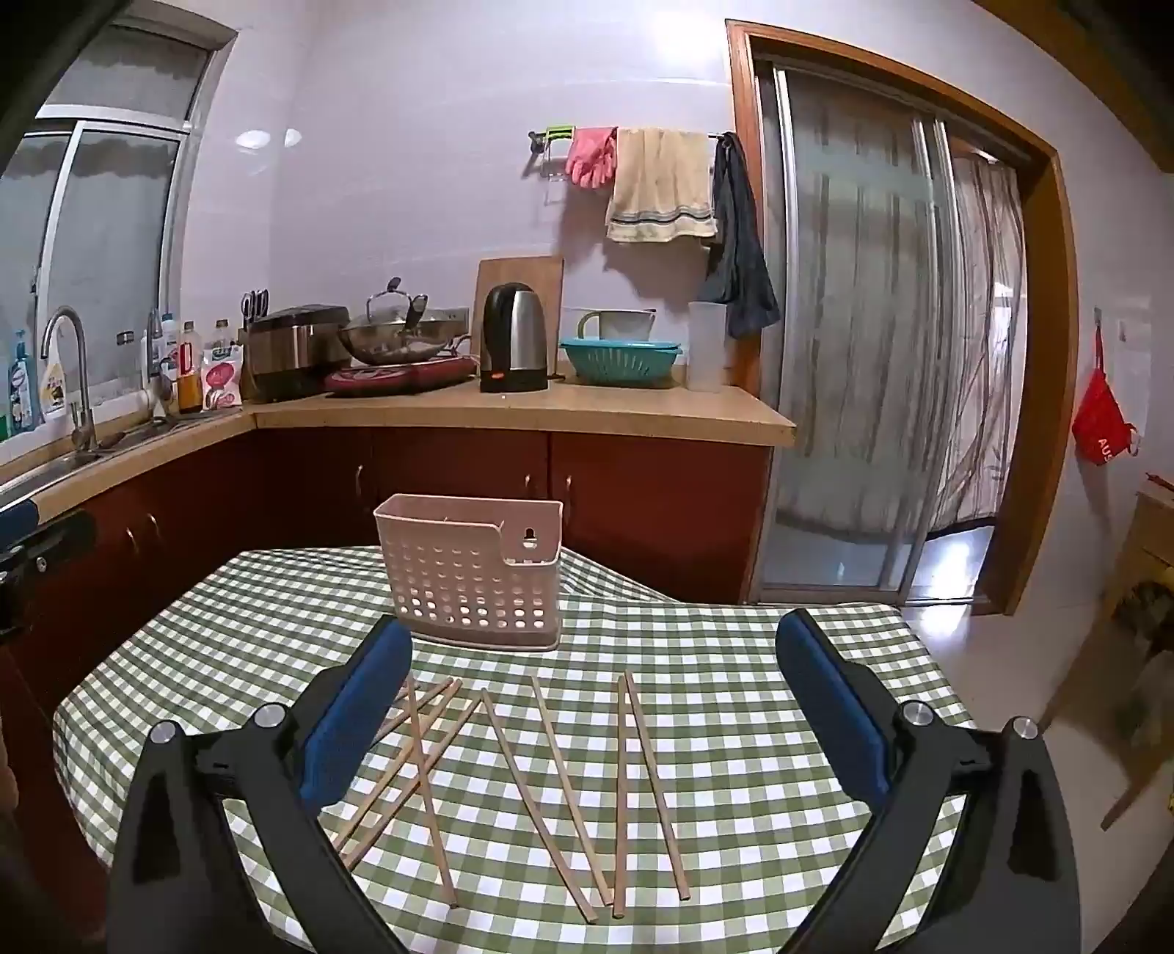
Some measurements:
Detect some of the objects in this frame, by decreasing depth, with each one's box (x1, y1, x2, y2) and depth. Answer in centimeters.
wooden cutting board: [471, 255, 564, 374], 115.0 cm
dark blue cloth: [697, 132, 781, 338], 102.0 cm
teal plastic basket: [561, 338, 681, 386], 98.7 cm
beige towel: [607, 128, 717, 242], 97.3 cm
pink rubber glove: [566, 127, 615, 187], 93.9 cm
rice cooker: [245, 304, 351, 401], 90.2 cm
electric kettle: [480, 283, 548, 393], 86.8 cm
pink plastic basket: [374, 494, 562, 650], 41.4 cm

